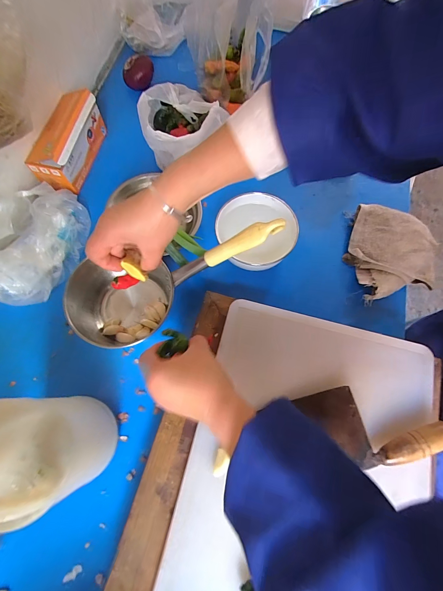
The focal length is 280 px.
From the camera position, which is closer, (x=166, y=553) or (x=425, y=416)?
(x=166, y=553)

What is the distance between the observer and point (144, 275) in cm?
35.9

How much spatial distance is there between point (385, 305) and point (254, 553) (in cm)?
44.1

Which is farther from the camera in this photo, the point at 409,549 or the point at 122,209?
the point at 122,209

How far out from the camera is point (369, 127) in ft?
0.77

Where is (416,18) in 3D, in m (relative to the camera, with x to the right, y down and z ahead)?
(0.131, -0.185, 0.188)

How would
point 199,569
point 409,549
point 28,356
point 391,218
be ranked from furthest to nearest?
point 391,218 > point 28,356 > point 199,569 > point 409,549

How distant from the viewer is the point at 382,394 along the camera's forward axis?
0.40 m

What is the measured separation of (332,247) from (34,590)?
68.8cm

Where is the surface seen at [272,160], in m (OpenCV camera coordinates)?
(0.053, -0.140, 0.292)

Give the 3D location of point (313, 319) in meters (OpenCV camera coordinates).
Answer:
(0.145, 0.038, 0.441)

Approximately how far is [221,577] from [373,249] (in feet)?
1.76

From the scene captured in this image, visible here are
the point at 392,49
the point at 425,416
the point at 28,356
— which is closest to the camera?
the point at 392,49

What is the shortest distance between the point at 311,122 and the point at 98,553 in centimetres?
58.1

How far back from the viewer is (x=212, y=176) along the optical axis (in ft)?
0.97

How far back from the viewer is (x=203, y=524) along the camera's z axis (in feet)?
1.17

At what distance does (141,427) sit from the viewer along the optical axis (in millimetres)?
443

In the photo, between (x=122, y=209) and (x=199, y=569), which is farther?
(x=199, y=569)

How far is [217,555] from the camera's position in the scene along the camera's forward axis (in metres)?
0.35

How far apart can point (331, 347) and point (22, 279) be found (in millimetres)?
506

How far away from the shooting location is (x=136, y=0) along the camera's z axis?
2.018 feet

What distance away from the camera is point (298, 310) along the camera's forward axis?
51.1cm

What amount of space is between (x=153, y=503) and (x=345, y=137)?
1.553ft
